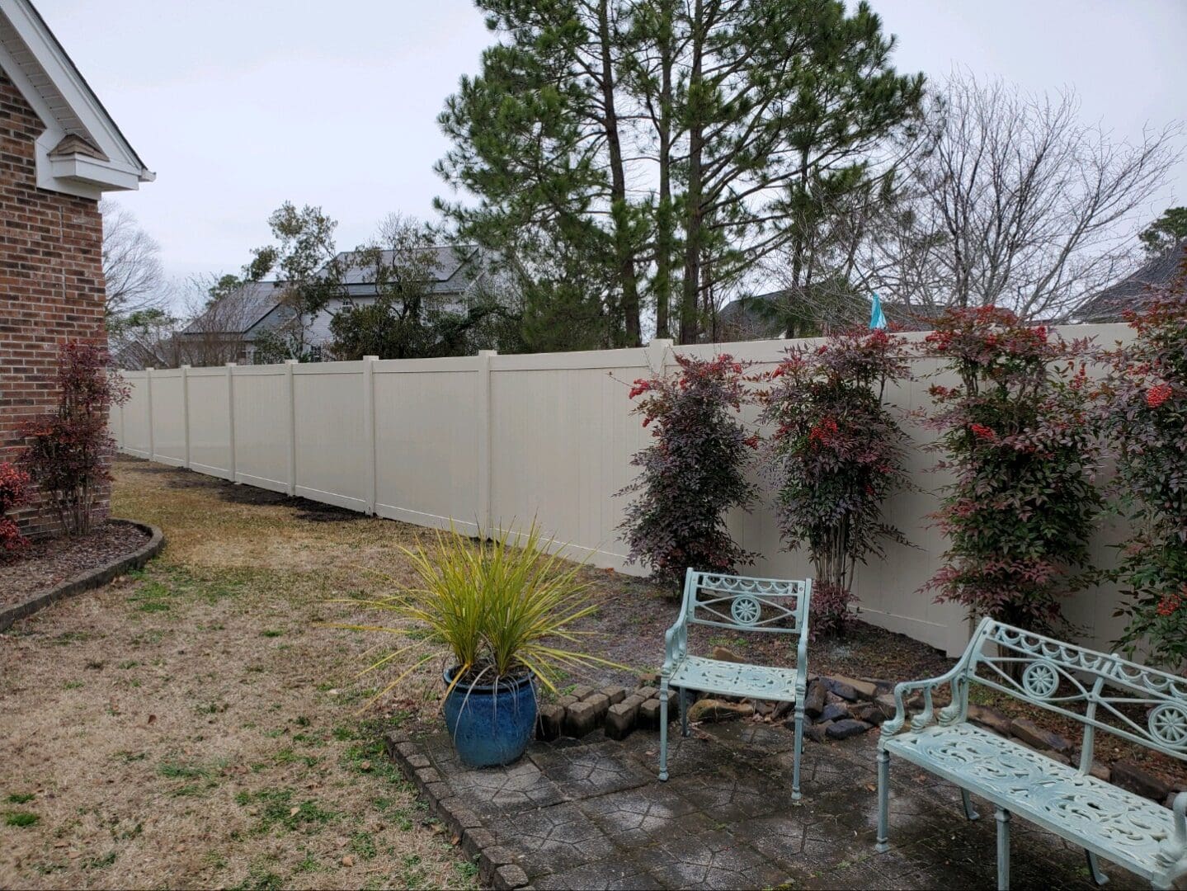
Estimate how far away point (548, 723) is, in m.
3.938
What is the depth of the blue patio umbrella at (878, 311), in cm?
572.7
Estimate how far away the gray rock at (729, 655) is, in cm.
471.1
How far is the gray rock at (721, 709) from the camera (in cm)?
422.3
